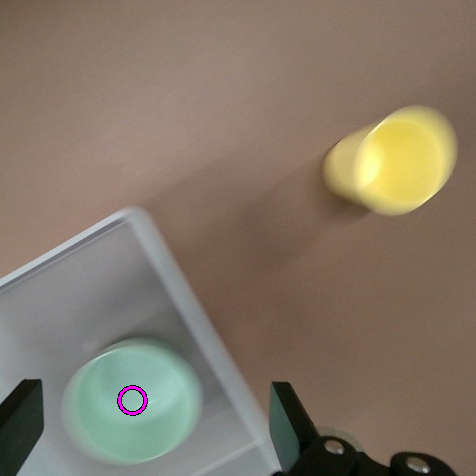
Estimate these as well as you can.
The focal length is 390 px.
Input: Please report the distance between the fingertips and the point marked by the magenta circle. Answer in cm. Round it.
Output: 28 centimeters
